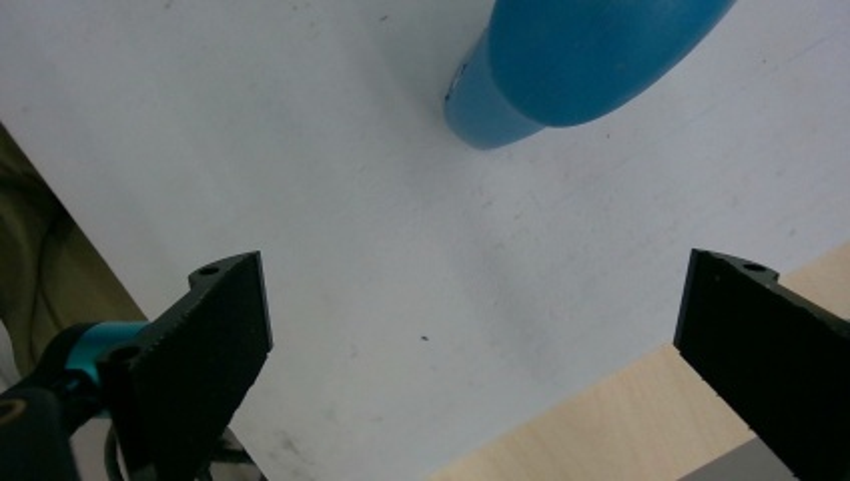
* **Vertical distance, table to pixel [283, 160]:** 0.0 centimetres
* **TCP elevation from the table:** 16.1 centimetres
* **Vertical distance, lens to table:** 27.1 centimetres
